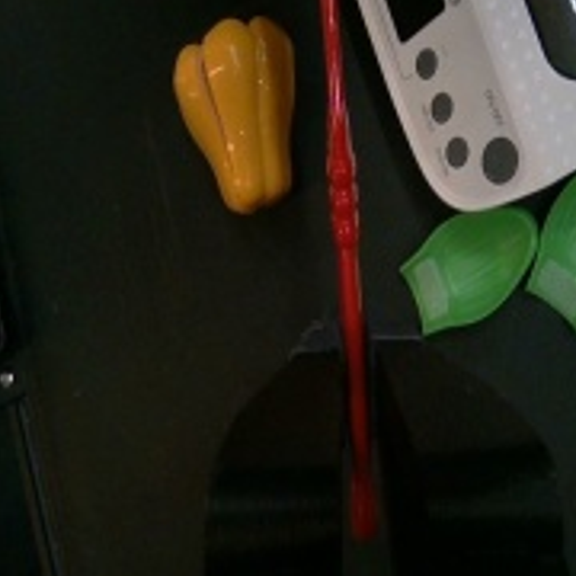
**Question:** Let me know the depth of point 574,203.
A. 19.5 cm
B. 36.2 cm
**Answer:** A

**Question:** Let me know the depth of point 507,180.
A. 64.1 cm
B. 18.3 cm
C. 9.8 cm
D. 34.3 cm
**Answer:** B

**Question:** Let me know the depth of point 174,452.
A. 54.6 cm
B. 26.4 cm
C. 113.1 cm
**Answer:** B

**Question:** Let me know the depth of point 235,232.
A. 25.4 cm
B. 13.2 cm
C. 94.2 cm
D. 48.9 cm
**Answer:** A

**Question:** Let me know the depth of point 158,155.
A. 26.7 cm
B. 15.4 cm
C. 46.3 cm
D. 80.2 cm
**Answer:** A

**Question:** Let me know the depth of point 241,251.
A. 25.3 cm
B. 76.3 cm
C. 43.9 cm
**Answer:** A

